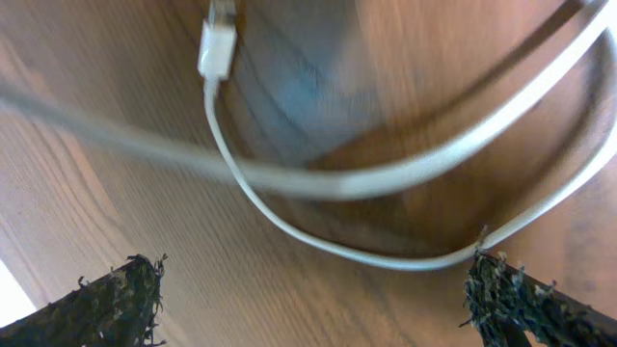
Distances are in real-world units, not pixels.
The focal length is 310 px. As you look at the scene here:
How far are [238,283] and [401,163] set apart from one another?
0.115 metres

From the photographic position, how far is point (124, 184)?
0.183 m

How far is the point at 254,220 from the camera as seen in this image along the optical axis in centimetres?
14.3

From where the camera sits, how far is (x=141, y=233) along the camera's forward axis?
0.646 feet

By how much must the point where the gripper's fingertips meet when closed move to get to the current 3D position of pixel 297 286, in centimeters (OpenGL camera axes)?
(-0.4, -2.0, -5.3)

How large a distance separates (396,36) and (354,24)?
0.042 ft

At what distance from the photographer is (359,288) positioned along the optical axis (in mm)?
130

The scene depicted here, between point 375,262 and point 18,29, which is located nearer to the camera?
point 375,262

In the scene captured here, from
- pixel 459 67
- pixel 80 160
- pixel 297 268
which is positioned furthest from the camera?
pixel 80 160

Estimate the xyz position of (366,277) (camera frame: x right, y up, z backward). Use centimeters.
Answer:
(2.5, -4.2, -12.6)

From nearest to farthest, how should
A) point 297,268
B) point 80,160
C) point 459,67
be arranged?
point 459,67
point 297,268
point 80,160

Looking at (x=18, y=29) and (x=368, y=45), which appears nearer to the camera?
(x=368, y=45)

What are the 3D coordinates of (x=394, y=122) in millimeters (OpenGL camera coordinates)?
(27, 15, -96)

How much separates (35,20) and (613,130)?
0.778 ft

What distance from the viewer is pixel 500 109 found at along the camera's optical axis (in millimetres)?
82

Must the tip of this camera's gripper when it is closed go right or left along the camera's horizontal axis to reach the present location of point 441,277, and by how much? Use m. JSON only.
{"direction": "right", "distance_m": 0.048}

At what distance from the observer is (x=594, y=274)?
87mm

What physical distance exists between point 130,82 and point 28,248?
295 millimetres

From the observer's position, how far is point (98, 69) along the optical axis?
0.151 m

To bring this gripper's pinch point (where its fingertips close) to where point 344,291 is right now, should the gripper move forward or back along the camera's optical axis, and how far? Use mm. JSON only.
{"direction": "forward", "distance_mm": 40}

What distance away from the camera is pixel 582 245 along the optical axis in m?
0.086

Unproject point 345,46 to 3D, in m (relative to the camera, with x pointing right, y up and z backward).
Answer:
(0.012, 0.038, -0.094)

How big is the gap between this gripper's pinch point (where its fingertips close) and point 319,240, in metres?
0.035

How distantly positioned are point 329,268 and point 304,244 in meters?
0.015

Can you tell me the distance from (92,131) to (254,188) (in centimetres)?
11.2

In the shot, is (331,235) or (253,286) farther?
(253,286)

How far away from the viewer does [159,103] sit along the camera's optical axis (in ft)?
0.462
